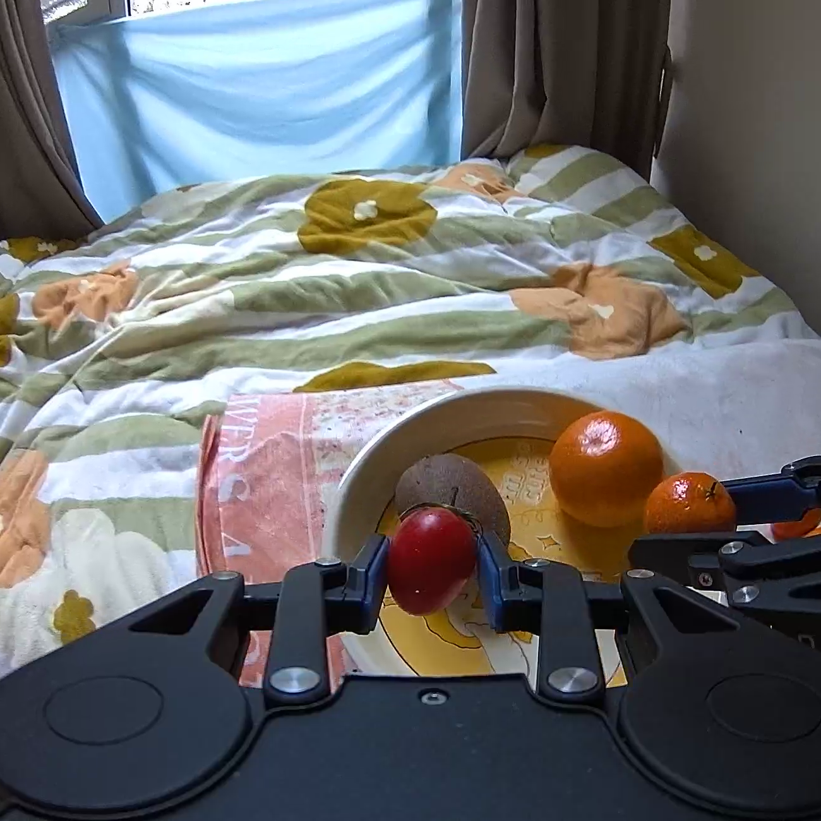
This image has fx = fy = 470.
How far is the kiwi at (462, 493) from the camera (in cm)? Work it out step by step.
Physical size ≈ 5.2 cm
Edge pixels: (401, 475), (506, 507)
Size in pixels = √((506 - 401)² + (507 - 475)²) = 110 px
Depth = focal length × physical size / size in pixels = 470 × 5.2 / 110 = 22.2 cm
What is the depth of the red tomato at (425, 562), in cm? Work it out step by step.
Physical size ≈ 3.2 cm
Edge pixels: (397, 603), (459, 516)
Size in pixels = √((459 - 397)² + (603 - 516)²) = 107 px
Depth = focal length × physical size / size in pixels = 470 × 3.2 / 107 = 14.1 cm
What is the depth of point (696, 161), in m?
1.023
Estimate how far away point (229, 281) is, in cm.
73.0
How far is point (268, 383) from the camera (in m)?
0.595
